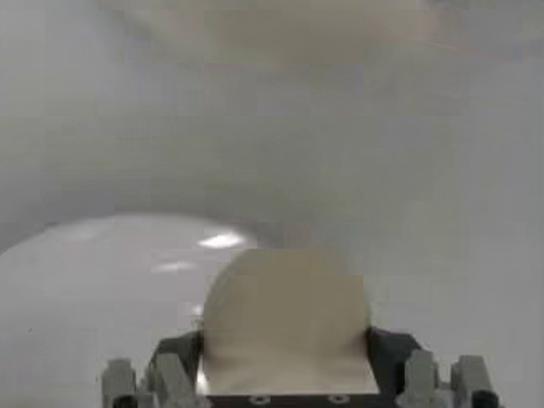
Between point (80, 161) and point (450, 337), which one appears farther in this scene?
point (450, 337)

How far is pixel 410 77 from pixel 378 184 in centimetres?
9.1

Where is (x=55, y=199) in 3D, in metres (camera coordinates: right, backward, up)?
(-0.136, -0.342, 0.003)

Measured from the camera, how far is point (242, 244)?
1.168 feet

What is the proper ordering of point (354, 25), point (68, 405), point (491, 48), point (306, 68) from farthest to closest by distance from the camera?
point (491, 48)
point (306, 68)
point (68, 405)
point (354, 25)

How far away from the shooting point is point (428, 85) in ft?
1.463

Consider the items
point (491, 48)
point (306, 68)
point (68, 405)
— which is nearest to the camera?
point (68, 405)

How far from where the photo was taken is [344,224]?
413mm

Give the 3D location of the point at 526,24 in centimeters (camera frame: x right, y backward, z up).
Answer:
(22.2, -48.5, 15.7)

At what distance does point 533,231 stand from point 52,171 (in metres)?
0.390

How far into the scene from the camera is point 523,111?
1.570ft

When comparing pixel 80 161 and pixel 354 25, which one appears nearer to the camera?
pixel 354 25

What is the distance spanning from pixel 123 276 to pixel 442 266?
25.1 centimetres

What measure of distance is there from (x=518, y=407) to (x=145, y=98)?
1.290 feet

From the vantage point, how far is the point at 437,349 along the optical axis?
0.438m

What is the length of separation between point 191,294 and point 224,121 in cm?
12.1

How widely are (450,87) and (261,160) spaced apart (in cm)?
17.7

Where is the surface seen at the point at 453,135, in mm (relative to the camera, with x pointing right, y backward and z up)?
(148, -452, 56)

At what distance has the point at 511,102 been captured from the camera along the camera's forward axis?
1.558 ft

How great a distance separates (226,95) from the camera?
385 millimetres

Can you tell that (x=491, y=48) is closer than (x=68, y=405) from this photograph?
No

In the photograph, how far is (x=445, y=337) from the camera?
441 millimetres

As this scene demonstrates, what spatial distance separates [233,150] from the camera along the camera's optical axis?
15.16 inches
